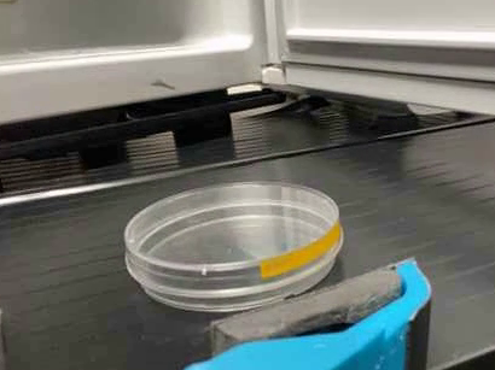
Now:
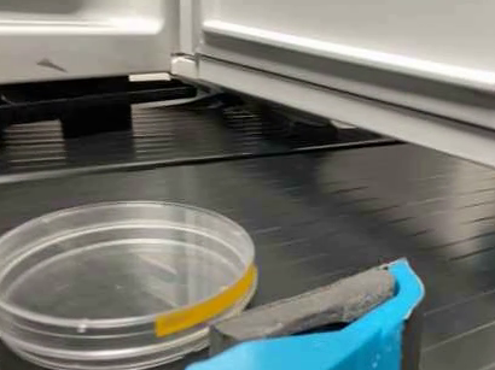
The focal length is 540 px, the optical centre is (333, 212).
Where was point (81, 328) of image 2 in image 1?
[204, 271]
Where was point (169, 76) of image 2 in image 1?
[261, 86]
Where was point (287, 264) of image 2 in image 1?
[372, 229]
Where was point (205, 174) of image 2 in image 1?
[297, 163]
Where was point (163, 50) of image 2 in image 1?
[254, 62]
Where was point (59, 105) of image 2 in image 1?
[171, 118]
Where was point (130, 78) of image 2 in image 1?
[229, 91]
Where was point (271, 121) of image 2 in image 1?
[355, 116]
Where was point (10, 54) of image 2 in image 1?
[129, 78]
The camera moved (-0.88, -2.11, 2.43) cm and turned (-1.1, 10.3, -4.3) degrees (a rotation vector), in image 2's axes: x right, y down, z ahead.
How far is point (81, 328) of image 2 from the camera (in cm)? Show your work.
Same point in image 1: (204, 271)
Lens distortion: small
Without the rotation = (204, 271) rotated by (1.1, -10.3, 4.3) degrees = (92, 250)
Shift in y = 250 - 328 = -78 px
Pixels from centre = 250 - 212 = 38 px
Depth = (focal length * move down - pixels from centre * move ahead) / shift = (540 * (-2.11) - 38 * 2.43) / (-78) = (-1139.4 - 92.34) / (-78) = -1231.74 / (-78) = 15.8 cm
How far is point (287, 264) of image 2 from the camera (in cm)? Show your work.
Same point in image 1: (372, 229)
Lens distortion: small
Without the rotation = (372, 229) rotated by (1.1, -10.3, 4.3) degrees = (274, 218)
Shift in y = 218 - 264 = -46 px
Pixels from centre = 218 - 212 = 6 px
Depth = (focal length * move down - pixels from centre * move ahead) / shift = (540 * (-2.11) - 6 * 2.43) / (-46) = (-1139.4 - 14.58) / (-46) = -1153.98 / (-46) = 25.1 cm
